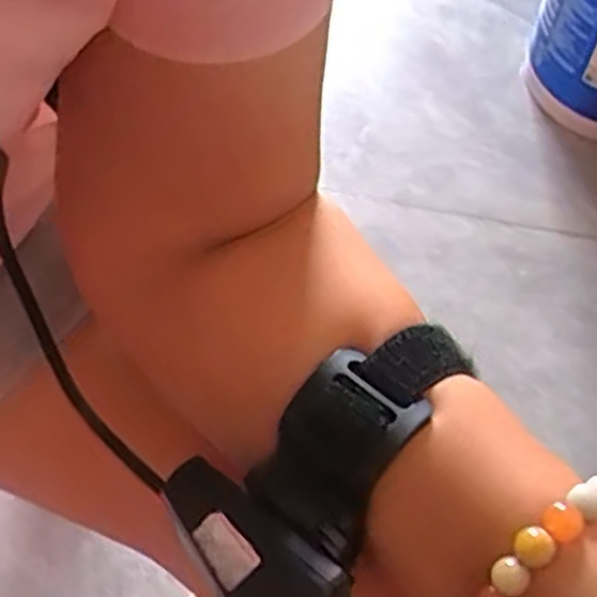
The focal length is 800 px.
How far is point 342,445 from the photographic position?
22.8 centimetres

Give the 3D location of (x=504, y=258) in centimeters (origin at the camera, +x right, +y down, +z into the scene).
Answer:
(23.7, -4.6, 91.7)

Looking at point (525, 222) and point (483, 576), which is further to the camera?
point (525, 222)

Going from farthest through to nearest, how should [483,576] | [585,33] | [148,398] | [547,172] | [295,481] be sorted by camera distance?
[547,172] > [585,33] > [148,398] > [295,481] > [483,576]

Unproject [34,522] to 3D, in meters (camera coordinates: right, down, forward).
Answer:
(-0.238, 0.203, 0.726)

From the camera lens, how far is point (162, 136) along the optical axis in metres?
0.24

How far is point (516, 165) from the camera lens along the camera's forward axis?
971 mm

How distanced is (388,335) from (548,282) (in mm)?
704

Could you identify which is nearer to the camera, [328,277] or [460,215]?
[328,277]

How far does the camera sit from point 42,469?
36.2 cm

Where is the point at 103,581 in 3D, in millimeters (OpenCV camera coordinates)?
(-171, 248, 702)

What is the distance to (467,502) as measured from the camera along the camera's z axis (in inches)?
8.54

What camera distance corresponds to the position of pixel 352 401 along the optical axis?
0.23 metres

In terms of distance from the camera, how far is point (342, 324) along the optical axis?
0.25m

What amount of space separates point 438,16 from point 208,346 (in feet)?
3.19

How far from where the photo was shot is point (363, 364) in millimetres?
238

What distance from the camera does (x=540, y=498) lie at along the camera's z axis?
209mm

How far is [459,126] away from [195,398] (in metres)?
0.82

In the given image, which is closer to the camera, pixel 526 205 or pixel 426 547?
pixel 426 547

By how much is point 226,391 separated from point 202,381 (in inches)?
0.40

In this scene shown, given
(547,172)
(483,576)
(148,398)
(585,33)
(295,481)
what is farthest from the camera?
(547,172)

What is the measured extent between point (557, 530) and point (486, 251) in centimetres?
74.8

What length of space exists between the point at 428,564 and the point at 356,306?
8.0 cm
